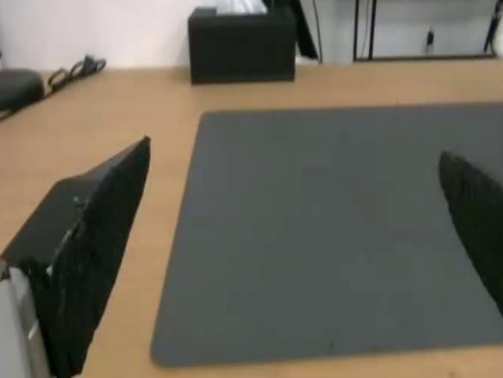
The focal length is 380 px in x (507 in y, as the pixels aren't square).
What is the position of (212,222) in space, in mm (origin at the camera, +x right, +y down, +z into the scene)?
(-38, 24, 373)

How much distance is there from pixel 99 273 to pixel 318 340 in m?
0.201

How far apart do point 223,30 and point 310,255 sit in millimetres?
450

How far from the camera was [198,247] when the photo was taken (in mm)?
345

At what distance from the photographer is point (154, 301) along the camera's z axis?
30.1 centimetres

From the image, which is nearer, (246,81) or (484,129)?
(484,129)

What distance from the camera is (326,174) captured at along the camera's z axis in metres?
0.436

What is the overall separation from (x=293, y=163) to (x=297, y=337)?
21.9 centimetres

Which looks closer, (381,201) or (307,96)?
(381,201)

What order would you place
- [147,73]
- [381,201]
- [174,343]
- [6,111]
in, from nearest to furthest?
[174,343] < [381,201] < [6,111] < [147,73]

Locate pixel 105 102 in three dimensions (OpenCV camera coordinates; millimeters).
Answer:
(-251, -113, 653)

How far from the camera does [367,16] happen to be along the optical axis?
9.560 feet

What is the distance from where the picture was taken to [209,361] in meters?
0.258

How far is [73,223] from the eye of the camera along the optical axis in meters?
0.085

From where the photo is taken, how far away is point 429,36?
3.034m

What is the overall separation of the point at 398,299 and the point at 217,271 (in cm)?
14.5

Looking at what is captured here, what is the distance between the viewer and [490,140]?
0.494 m

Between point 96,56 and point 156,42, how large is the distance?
0.136 metres

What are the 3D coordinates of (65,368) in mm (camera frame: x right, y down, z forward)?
(-40, 29, 84)

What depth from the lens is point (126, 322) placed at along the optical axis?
0.934ft

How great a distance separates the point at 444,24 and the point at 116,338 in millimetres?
3399

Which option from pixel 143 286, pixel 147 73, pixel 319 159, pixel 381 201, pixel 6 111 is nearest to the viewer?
pixel 143 286
